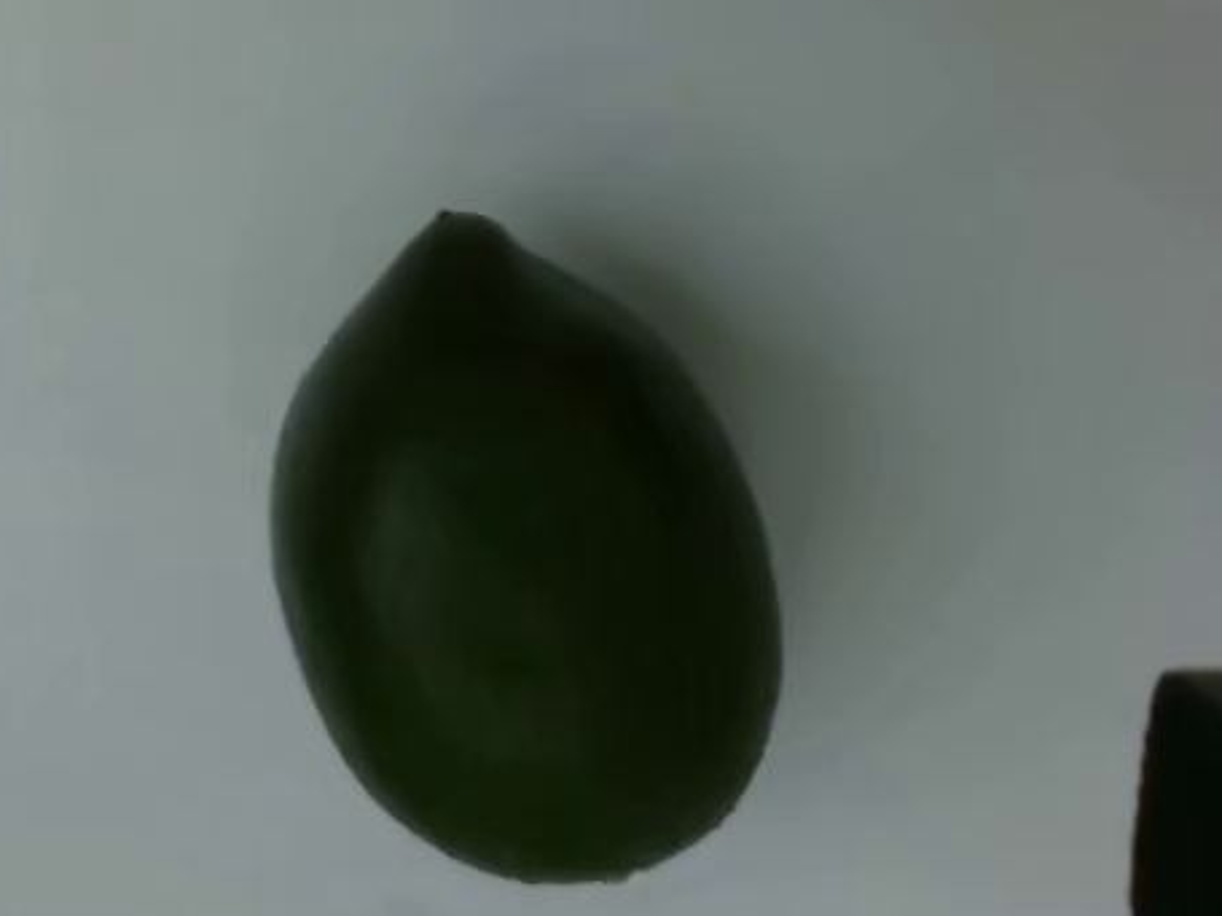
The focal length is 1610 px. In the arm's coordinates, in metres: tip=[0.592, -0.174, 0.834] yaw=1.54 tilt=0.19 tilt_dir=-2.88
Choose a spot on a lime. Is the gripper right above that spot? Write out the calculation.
Lime: at (525, 560)
Going straight down, the gripper lands at: (543, 536)
Gap right in the picture: about -0.002 m
Gap up in the picture: about -0.002 m
Picture right, in the arm's axes = (cos(yaw), sin(yaw)) = (cos(1.54), sin(1.54)) = (0.031, 1.000)
Picture up, in the arm's axes = (-sin(yaw), cos(yaw)) = (-1.000, 0.031)
Move = gap right * picture right + gap up * picture up = -0.002 * (0.031, 1.000) + (-0.002) * (-1.000, 0.031) = (0.002, -0.002) m
Goal = tip + move = (0.592, -0.174) + (0.002, -0.002) = (0.594, -0.176) m
Length of the move = sqrt(0.002^2 + (-0.002)^2) = 0.003 m
Lined up (within 0.02 m)? 0.003 < 0.02, so yes
